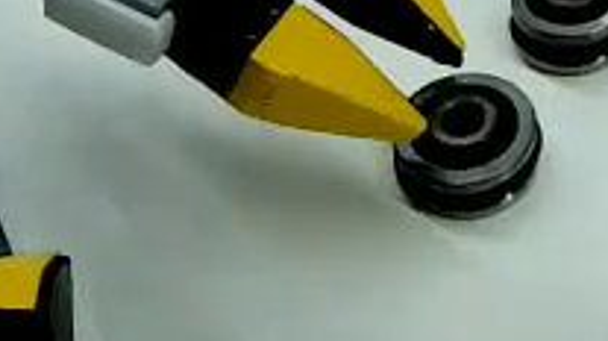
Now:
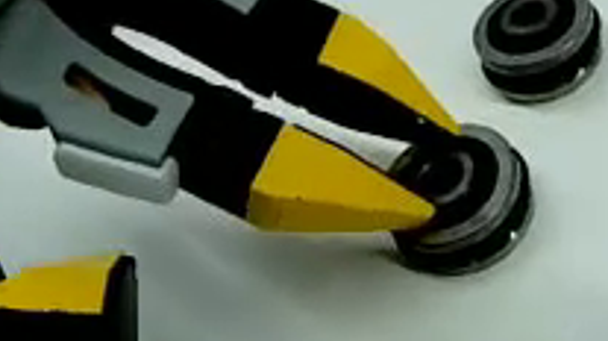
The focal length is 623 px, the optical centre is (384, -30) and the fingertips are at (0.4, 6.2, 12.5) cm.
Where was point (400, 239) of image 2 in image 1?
[399, 167]
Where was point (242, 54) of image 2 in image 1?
out of view
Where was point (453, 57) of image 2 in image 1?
[483, 7]
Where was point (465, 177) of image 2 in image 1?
[485, 126]
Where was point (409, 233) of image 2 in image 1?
[409, 162]
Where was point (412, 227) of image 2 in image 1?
[411, 152]
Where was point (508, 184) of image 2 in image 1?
[523, 143]
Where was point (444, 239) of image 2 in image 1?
[447, 180]
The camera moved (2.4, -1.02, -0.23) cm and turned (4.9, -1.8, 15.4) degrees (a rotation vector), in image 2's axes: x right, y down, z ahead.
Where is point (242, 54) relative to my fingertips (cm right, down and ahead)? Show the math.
Same point in image 1: out of view, so can't triangulate
Depth ≈ 17.7 cm
Right of the camera = (x - centre x) × depth / focal length = (242 - 384) × 17.7 / 623 = -4.0 cm
Down from the camera = (y - centre y) × depth / focal length = (54 - (-30)) × 17.7 / 623 = 2.4 cm
Offset = (right, down, depth) - fingertips = (-4.0, 2.4, 17.7) - (0.4, 6.2, 12.5) = (-4.4, -3.8, 5.2) cm
Between the fingers? no
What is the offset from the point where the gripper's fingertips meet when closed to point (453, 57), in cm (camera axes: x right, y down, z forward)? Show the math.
Same point in image 1: (483, 7)
Lens distortion: small
With the camera's turn undone = (483, 7) rotated by (-4.9, 1.8, -15.4) degrees = (517, 30)
Disparity in x = 517 - 453 = 64 px
Pixels from centre = 517 - 384 = 133 px
Depth = (focal length × move right - pixels from centre × move ahead) / disparity = (623 × 2.4 - 133 × (-0.23)) / 64 = (1495.2 - (-30.59)) / 64 = 1525.79 / 64 = 23.8 cm
Right of the camera = (x - centre x) × depth / focal length = (453 - 384) × 23.8 / 623 = 2.6 cm
Down from the camera = (y - centre y) × depth / focal length = (57 - (-30)) × 23.8 / 623 = 3.3 cm
Offset = (right, down, depth) - fingertips = (2.6, 3.3, 23.8) - (0.4, 6.2, 12.5) = (2.2, -2.9, 11.3) cm
Between the fingers? no
